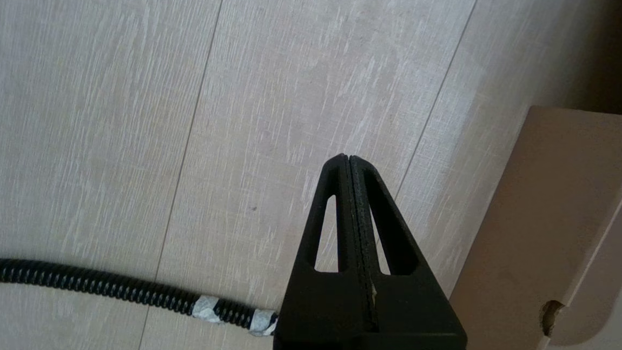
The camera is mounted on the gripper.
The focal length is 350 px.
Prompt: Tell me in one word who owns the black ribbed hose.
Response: Unknown

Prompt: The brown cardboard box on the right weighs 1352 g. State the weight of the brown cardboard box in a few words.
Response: 1352 g

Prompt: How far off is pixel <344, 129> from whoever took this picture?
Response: 31.8 cm

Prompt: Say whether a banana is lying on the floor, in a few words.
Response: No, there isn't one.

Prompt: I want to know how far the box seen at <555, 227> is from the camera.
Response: 26.6 cm

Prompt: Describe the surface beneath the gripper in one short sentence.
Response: It is a pale floor of wood-look planks.

